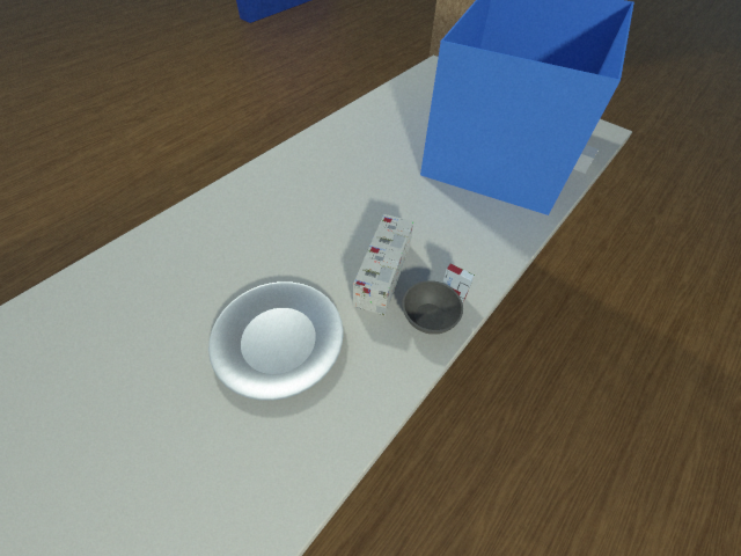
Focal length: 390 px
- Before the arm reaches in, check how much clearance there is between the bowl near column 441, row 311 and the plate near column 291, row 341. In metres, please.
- 0.090 m
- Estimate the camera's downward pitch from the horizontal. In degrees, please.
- 53°
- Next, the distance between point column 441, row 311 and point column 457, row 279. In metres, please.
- 0.056 m
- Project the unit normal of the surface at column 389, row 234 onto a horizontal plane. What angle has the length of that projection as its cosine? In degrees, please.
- 90°
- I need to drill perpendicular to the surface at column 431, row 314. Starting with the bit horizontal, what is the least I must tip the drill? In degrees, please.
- 90°
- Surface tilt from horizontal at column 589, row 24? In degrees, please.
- 90°
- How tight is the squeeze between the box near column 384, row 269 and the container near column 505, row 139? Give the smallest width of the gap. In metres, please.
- 0.187 m
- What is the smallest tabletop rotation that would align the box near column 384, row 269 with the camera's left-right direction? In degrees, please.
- 72°
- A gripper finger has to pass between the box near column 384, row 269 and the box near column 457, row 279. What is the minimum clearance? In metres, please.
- 0.069 m
